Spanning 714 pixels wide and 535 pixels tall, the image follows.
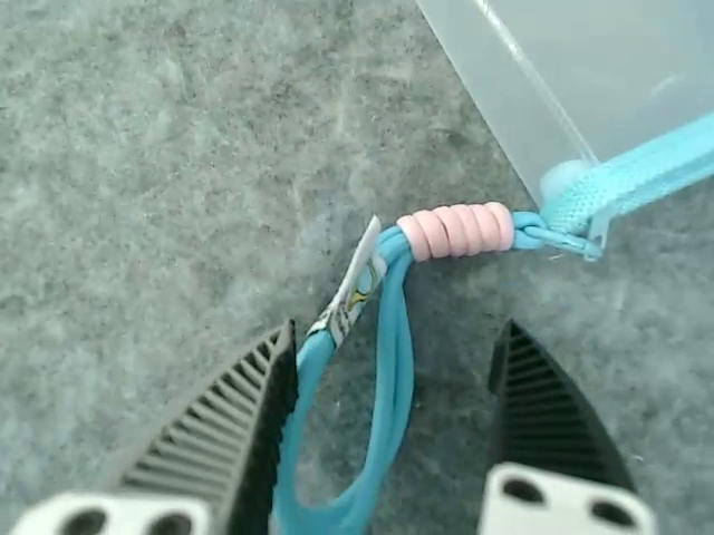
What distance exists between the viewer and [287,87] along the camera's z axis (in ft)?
0.518

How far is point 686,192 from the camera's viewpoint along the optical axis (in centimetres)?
14.4

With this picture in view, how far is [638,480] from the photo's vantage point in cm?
12.9

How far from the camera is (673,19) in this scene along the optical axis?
0.157 meters

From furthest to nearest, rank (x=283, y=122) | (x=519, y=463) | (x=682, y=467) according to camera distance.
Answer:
(x=283, y=122) > (x=682, y=467) > (x=519, y=463)

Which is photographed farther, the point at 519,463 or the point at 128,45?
the point at 128,45

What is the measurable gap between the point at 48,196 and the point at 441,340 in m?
0.125

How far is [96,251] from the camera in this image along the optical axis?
0.149 m

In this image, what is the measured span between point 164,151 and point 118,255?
3.5 cm

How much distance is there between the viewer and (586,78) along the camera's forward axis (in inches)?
6.05

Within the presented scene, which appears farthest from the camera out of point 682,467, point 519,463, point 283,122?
point 283,122

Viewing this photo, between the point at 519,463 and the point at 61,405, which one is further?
the point at 61,405

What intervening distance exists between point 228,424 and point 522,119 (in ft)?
0.392

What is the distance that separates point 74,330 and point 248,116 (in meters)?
0.081

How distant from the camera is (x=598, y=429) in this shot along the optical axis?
8.9cm

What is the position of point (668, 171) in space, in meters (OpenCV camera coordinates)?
(0.076, -0.025, 0.124)

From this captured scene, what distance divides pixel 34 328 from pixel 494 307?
0.131m

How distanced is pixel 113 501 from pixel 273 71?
13.0cm

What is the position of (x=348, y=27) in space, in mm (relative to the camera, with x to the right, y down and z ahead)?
(-2, -78, 162)

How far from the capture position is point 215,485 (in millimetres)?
80

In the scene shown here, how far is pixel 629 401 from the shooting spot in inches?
5.25

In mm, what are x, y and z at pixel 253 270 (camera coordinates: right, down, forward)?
(-30, 0, 145)

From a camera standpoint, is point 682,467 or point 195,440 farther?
point 682,467
